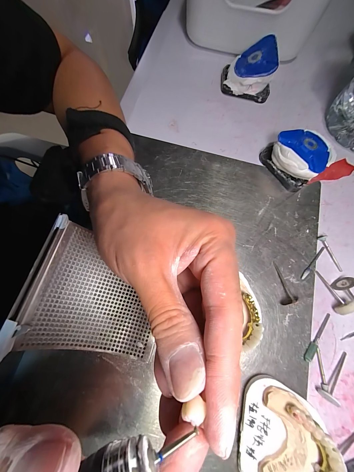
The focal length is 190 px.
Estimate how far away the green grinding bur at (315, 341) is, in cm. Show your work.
Edge pixels: (329, 313), (306, 361)
Physical size ≈ 5.3 cm
Size in the image = √((329 − 306)² + (361 − 313)²) = 53 px
Depth = focal length × physical size / size in the image = 190 × 5.3 / 53 = 19.0 cm
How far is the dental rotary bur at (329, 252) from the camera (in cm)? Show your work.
Edge pixels: (318, 236), (342, 270)
Physical size ≈ 4.8 cm
Size in the image = √((342 − 318)² + (270 − 236)²) = 42 px
Depth = focal length × physical size / size in the image = 190 × 4.8 / 42 = 21.7 cm
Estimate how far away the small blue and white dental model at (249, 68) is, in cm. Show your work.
Edge pixels: (263, 37), (262, 103)
Physical size ≈ 9.2 cm
Size in the image = √((263 − 262)² + (103 − 37)²) = 66 px
Depth = focal length × physical size / size in the image = 190 × 9.2 / 66 = 26.5 cm
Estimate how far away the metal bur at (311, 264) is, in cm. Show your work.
Edge pixels: (324, 247), (300, 279)
Physical size ≈ 4.4 cm
Size in the image = √((324 − 300)² + (279 − 247)²) = 40 px
Depth = focal length × physical size / size in the image = 190 × 4.4 / 40 = 20.9 cm
